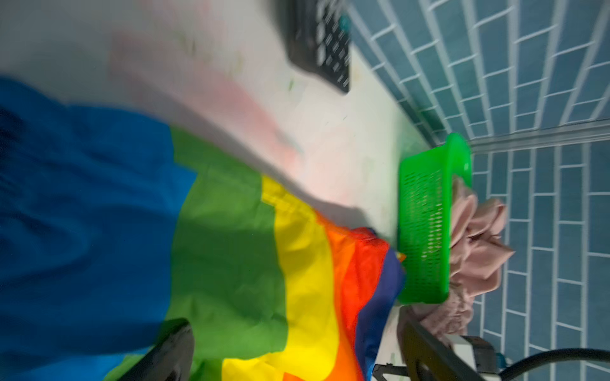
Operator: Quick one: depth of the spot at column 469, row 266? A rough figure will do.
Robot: The camera is 50 cm from the spot at column 469, row 266.
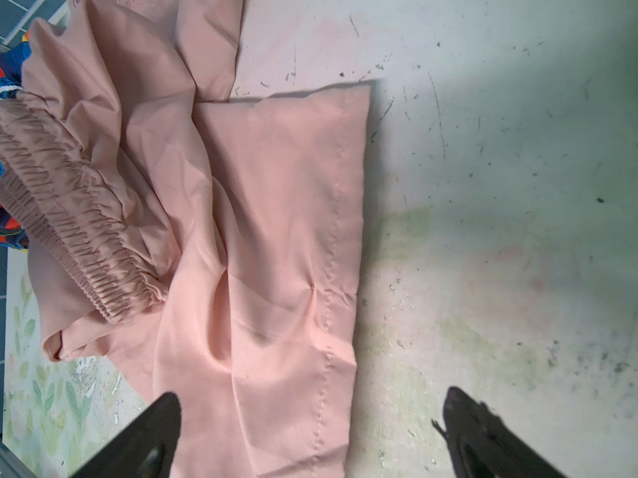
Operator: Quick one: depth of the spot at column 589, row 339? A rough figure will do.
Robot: The camera is 13 cm from the spot at column 589, row 339.
